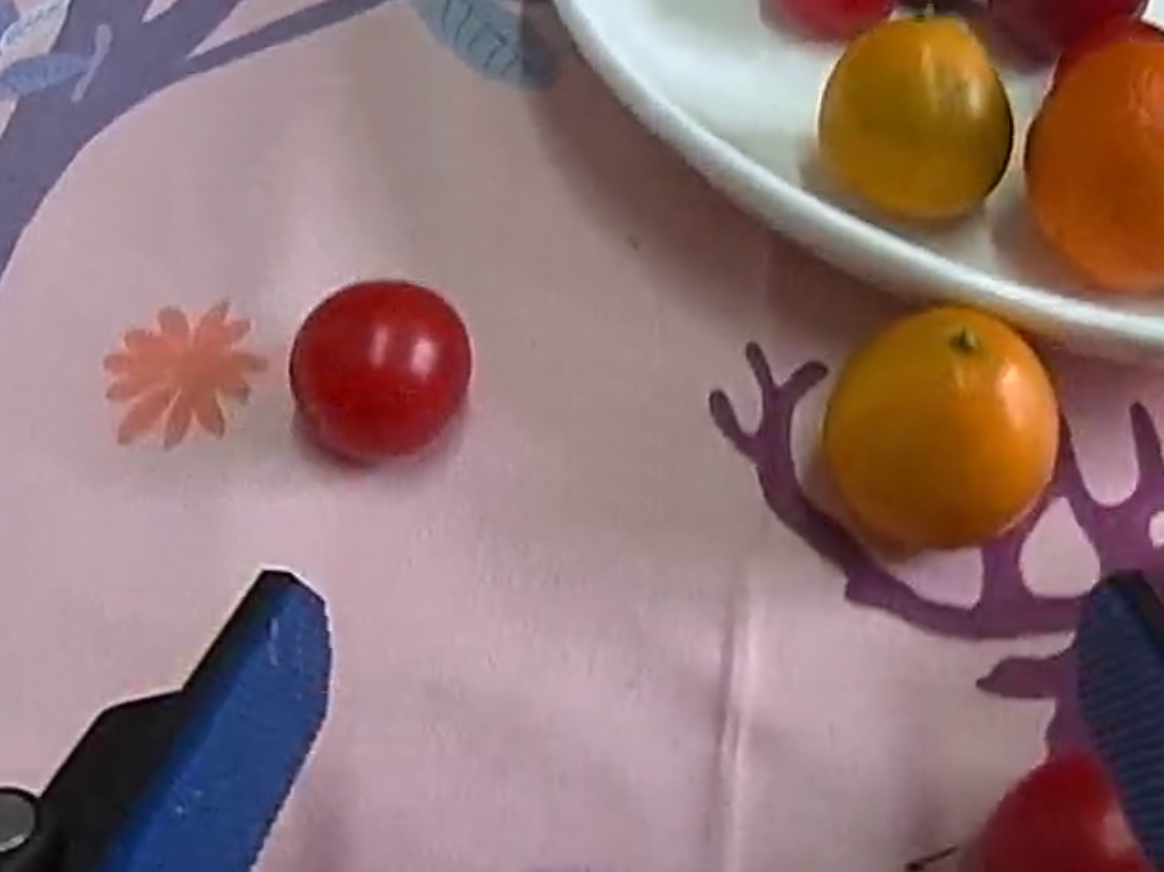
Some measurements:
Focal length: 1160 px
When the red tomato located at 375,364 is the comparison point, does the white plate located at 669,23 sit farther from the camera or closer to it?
farther
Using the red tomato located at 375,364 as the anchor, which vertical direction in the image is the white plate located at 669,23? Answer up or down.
up
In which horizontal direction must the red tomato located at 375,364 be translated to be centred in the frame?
right
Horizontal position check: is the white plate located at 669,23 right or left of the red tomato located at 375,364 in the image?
right
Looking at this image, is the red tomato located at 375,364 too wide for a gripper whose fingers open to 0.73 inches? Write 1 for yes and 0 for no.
1
